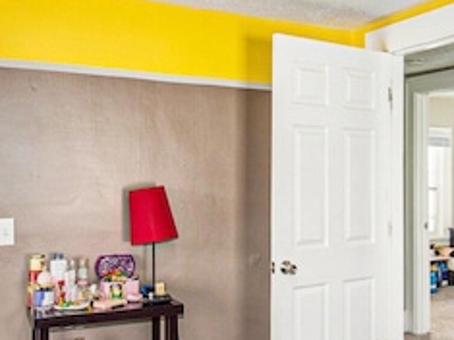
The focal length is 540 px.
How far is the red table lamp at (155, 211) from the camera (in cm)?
277.5
